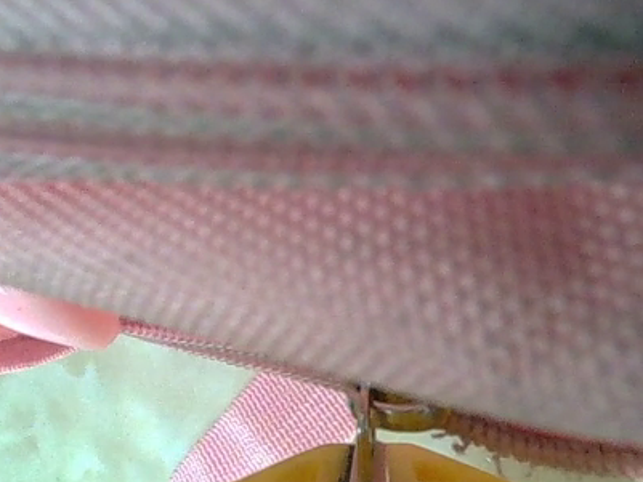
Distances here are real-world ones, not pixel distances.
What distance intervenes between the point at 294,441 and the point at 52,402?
8.1 centimetres

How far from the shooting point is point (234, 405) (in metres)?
0.15

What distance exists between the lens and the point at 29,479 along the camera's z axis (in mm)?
183

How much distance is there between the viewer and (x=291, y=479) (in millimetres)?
80

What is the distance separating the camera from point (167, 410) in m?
0.16

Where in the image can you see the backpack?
(364, 170)

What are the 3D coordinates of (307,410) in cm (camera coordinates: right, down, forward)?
(-0.3, 3.7, 13.7)

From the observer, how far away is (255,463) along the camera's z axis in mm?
140

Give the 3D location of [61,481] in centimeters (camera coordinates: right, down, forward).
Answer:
(-7.1, 6.6, 17.6)

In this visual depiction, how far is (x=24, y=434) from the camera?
0.610ft

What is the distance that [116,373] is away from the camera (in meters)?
0.17

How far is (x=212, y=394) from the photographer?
0.491 ft
